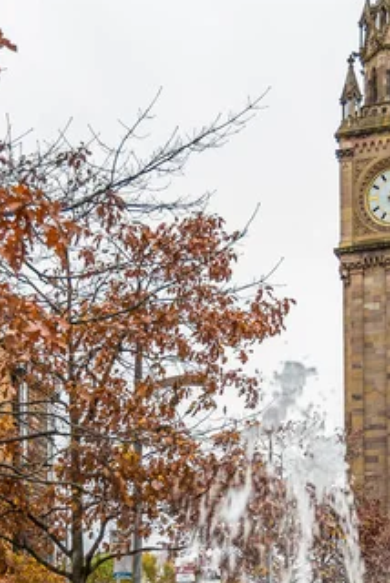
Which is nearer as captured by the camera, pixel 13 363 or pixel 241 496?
pixel 13 363

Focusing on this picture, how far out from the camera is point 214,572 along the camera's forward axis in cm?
4262

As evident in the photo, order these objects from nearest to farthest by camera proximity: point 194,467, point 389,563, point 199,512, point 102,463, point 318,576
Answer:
point 102,463 → point 194,467 → point 199,512 → point 318,576 → point 389,563

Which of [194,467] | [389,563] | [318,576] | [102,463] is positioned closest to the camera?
[102,463]

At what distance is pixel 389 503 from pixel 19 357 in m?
66.1

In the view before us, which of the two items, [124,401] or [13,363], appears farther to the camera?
[124,401]

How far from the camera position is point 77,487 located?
57.9 ft

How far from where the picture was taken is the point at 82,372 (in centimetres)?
2400

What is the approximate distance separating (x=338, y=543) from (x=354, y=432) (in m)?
24.9

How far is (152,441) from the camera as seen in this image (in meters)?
18.0

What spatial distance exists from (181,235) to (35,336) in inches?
523

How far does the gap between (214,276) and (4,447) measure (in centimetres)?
486

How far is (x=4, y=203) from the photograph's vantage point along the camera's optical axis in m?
9.51

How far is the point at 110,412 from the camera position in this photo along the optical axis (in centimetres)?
2015

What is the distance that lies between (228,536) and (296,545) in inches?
151

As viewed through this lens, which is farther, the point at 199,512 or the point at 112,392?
the point at 199,512

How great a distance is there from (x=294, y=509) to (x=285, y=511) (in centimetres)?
583

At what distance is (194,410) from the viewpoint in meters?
23.8

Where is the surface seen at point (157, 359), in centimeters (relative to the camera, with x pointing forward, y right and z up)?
(2352, -58, -107)

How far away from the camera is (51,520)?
24929 millimetres

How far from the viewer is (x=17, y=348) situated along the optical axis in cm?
1203

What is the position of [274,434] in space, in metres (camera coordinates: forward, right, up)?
(39.26, 2.08, -3.75)

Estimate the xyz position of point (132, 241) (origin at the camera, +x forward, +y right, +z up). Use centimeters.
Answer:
(2382, -99, 79)
